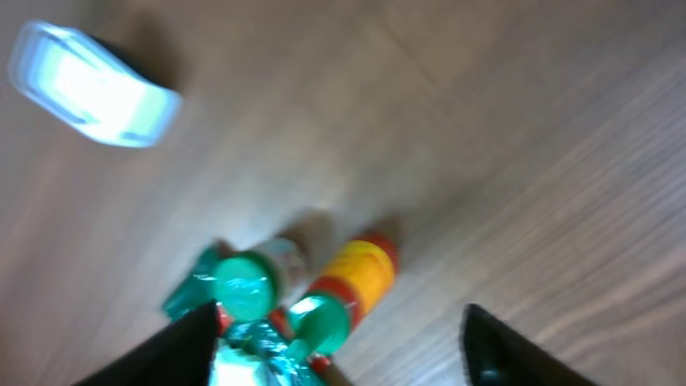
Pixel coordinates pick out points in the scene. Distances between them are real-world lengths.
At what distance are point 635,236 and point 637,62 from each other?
0.140 metres

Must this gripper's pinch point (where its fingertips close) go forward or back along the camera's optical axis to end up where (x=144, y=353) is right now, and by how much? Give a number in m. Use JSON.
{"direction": "back", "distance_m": 0.030}

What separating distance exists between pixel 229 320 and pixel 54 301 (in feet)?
1.206

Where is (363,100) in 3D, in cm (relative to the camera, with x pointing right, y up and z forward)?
(2.4, 9.2, 35.0)

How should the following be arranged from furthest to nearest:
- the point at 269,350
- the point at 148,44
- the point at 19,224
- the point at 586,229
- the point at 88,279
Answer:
the point at 19,224, the point at 88,279, the point at 148,44, the point at 269,350, the point at 586,229

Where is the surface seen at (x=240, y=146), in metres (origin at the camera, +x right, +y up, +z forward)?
(-0.116, 0.053, 0.406)

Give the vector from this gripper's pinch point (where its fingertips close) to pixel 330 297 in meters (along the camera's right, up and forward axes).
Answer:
(-0.006, -0.037, 0.143)

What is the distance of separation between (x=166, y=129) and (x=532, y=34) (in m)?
0.415

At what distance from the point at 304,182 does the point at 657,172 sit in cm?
31.1

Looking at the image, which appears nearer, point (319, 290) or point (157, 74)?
point (319, 290)

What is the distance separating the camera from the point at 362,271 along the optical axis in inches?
10.93

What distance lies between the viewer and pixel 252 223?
16.25 inches

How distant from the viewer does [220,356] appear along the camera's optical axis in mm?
410

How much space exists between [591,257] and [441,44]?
230 millimetres

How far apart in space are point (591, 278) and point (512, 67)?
0.196 m

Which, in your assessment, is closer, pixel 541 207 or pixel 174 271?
pixel 541 207

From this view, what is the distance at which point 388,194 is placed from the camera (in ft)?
1.154

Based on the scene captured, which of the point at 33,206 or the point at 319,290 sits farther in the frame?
the point at 33,206

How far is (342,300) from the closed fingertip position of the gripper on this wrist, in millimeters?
150

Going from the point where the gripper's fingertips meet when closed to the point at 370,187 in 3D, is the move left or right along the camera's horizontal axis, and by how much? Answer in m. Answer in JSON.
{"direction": "right", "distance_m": 0.032}

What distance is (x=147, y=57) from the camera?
43.8 cm

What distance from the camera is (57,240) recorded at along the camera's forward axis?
21.37 inches

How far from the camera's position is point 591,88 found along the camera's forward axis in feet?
0.930

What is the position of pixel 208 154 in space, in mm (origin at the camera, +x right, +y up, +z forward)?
(-160, 45, 423)

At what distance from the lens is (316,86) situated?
0.365 m

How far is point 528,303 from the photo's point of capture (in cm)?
31.9

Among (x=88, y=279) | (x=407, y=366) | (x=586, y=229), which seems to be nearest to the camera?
(x=586, y=229)
